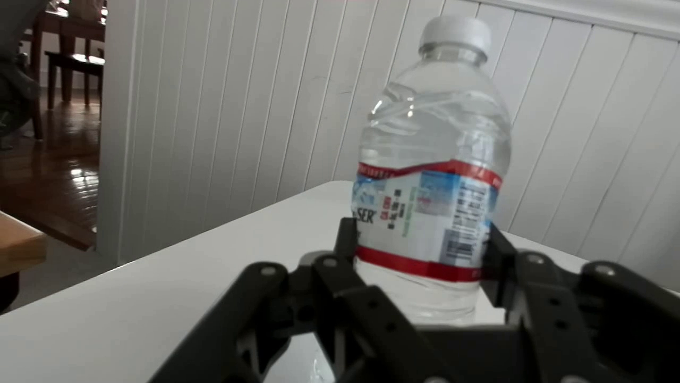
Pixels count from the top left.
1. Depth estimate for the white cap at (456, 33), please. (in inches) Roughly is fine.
6 inches
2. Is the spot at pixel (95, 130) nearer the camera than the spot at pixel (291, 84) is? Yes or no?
No
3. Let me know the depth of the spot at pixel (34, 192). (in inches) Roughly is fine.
76 inches
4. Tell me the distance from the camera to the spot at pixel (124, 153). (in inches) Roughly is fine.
56 inches
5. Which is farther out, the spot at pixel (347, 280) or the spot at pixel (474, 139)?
The spot at pixel (474, 139)
